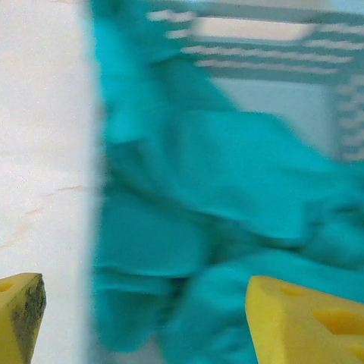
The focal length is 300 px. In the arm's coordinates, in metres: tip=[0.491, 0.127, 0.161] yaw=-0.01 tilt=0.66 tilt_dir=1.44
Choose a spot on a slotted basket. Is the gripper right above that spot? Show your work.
Slotted basket: pixel (265, 45)
Spot straight below the gripper: (127, 258)
Offset right in the image ≈ 0.109 m
Offset up in the image ≈ 0.174 m
Image right, in the arm's axes = (cos(yaw), sin(yaw)) = (cos(-0.01), sin(-0.01)) = (1.000, -0.010)
Image up, in the arm's axes = (-sin(yaw), cos(yaw)) = (0.010, 1.000)
Move = offset right × image right + offset up × image up = 0.109 × (1.000, -0.010) + 0.174 × (0.010, 1.000) = (0.111, 0.173) m
New position = tip + move = (0.491, 0.127) + (0.111, 0.173) = (0.602, 0.300) m
Length of the move = √(0.111² + 0.173²) = 0.206 m
Lined up (within 0.02 m)? 0.206 ≥ 0.02, so no
